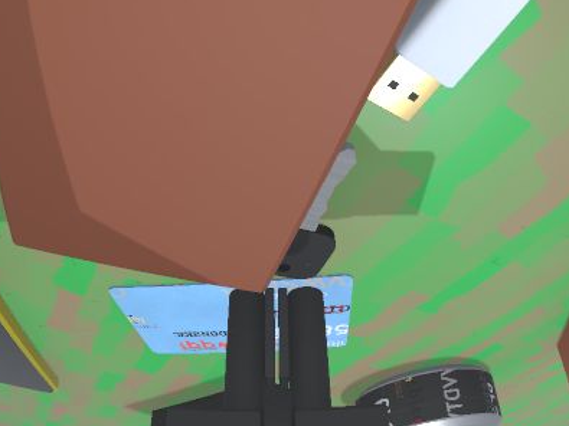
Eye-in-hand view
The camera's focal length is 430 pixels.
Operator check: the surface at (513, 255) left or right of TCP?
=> right
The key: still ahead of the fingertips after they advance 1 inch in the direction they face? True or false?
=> false
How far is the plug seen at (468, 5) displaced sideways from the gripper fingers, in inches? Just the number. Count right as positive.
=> 1.3
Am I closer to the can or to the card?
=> card
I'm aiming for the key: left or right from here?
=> right
